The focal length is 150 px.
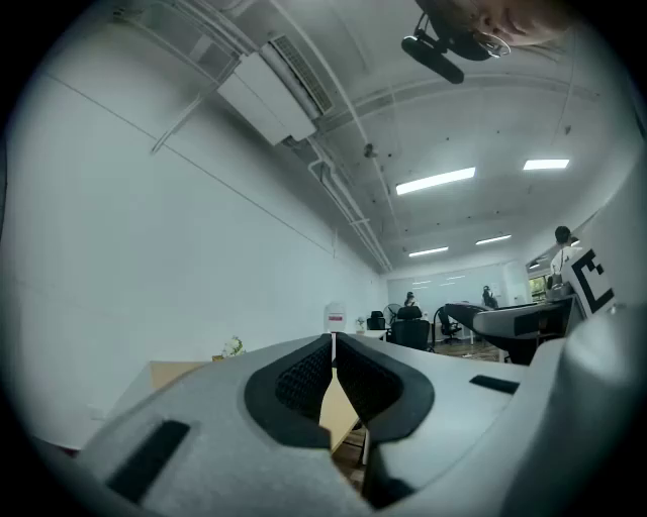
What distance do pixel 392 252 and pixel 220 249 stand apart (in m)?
5.63

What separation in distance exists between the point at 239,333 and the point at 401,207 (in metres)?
4.18

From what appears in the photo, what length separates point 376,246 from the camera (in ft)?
12.13

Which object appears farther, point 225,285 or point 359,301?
point 359,301

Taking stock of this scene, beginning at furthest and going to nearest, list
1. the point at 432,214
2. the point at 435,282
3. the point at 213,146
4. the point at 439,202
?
the point at 435,282, the point at 432,214, the point at 439,202, the point at 213,146

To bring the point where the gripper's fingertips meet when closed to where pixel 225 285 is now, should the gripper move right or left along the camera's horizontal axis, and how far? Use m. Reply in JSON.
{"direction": "left", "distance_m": 0.782}

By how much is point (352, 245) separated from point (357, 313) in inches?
61.18

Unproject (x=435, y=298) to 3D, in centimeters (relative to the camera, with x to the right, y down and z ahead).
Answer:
(358.3, 133.4, 440.1)

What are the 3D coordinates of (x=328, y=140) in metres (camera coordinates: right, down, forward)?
(0.006, -1.559, 1.726)

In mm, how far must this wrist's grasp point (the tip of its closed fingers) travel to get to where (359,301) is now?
3458

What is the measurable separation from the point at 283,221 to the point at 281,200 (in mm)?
277

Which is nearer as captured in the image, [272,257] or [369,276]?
[272,257]

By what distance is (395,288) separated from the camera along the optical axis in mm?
5213

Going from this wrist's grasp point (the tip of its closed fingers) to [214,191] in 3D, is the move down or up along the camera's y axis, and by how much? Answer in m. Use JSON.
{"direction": "up", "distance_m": 0.608}

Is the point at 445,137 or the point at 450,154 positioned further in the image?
the point at 450,154

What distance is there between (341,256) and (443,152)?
2.78 meters

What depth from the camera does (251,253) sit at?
1280mm

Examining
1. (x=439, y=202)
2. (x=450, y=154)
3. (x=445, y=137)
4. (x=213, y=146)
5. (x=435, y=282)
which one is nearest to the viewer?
(x=213, y=146)

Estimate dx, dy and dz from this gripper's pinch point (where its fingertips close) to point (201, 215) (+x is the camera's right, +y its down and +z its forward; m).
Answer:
(-0.946, -0.374, 0.819)

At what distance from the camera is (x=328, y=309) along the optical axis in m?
2.11

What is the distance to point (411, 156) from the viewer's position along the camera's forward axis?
2243mm

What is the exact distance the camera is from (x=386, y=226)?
14.908 ft

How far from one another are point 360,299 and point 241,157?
133.42 inches

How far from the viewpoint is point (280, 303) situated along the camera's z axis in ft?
4.83

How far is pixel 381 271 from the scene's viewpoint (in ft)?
18.48

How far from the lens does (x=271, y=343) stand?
1265mm

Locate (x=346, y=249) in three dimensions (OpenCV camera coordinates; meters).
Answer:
(0.395, -0.182, 3.207)
